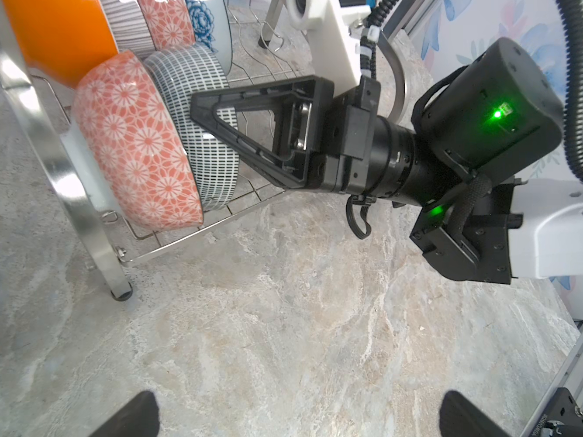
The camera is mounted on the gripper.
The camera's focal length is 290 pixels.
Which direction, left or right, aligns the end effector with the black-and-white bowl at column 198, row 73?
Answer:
left
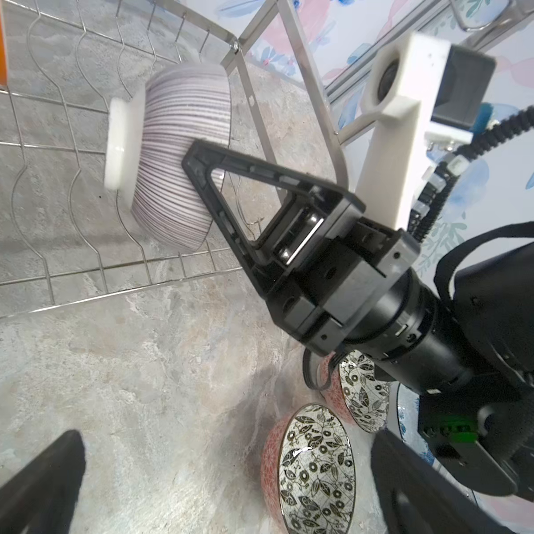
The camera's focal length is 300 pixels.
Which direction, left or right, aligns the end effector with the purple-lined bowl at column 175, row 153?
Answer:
left
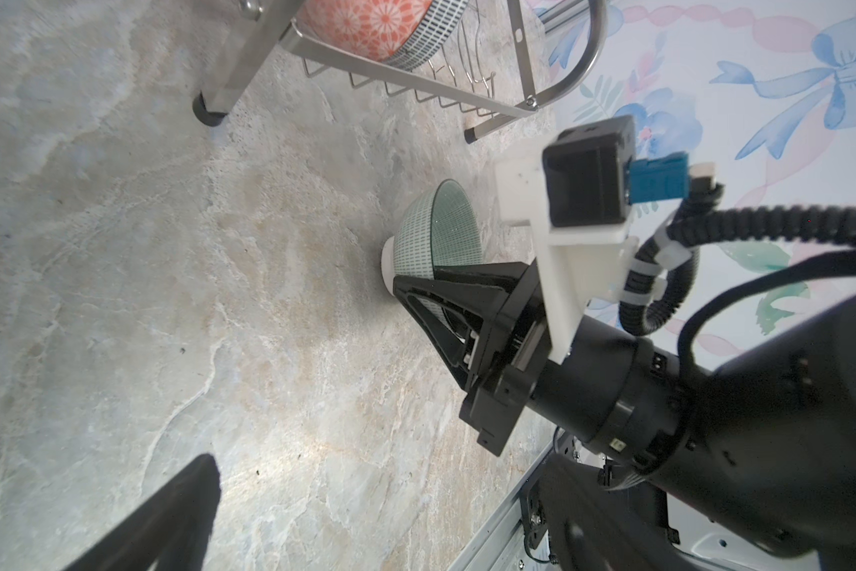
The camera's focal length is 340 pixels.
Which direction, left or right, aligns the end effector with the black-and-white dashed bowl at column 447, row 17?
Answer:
right
